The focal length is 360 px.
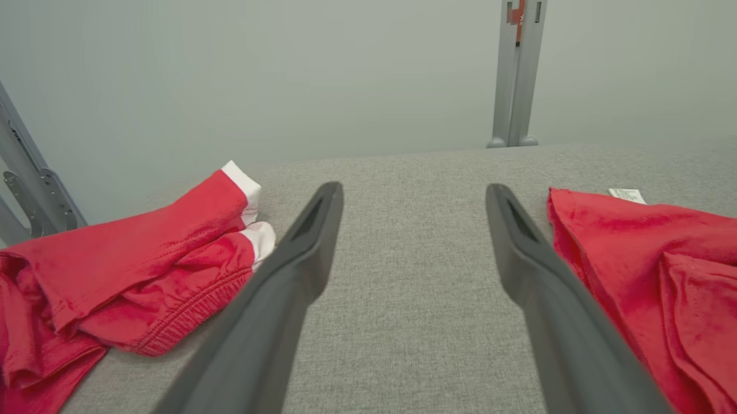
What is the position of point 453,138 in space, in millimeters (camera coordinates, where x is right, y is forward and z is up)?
(178, 726, 144)

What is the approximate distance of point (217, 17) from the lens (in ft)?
2.03

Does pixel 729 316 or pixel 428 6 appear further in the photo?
pixel 428 6

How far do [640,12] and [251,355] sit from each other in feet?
2.61

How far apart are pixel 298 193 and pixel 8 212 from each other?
2.427 feet

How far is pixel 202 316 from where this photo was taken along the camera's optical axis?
236mm

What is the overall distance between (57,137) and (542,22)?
100.1cm

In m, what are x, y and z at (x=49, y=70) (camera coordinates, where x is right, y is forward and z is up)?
(-0.608, 0.693, 0.261)

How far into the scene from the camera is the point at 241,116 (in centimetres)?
72.6

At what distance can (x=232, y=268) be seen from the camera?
240 mm

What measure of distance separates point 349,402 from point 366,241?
4.84 inches

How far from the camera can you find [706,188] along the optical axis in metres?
0.30

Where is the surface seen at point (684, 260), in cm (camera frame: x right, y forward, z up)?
(19.5, 20.2, -3.4)

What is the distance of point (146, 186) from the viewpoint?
2.741ft

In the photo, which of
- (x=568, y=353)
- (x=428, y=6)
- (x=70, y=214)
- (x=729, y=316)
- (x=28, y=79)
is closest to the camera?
(x=568, y=353)

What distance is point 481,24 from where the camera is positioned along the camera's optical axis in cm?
59.2

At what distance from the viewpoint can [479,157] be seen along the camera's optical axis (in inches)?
15.73

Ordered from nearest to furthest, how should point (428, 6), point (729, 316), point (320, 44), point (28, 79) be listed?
point (729, 316), point (428, 6), point (320, 44), point (28, 79)

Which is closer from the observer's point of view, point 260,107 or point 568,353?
point 568,353

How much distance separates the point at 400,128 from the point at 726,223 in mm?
548

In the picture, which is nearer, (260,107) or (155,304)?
(155,304)

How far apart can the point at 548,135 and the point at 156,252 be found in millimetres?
709

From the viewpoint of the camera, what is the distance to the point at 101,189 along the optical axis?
2.795 feet
